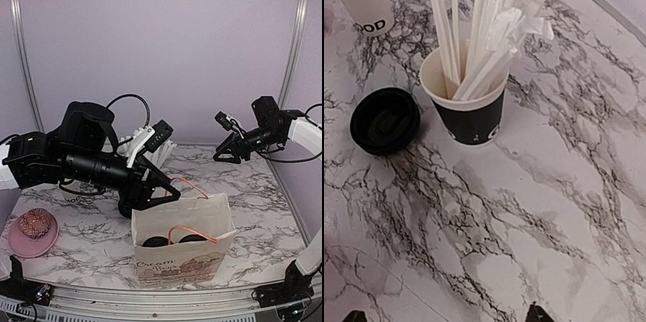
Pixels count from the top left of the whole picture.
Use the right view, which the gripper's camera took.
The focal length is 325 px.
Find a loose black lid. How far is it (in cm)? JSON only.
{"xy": [384, 120], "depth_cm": 41.8}
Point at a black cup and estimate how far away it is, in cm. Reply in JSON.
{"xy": [469, 113], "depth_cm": 31.1}
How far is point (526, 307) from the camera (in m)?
0.300
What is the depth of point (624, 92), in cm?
39.1
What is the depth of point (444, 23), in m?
0.297
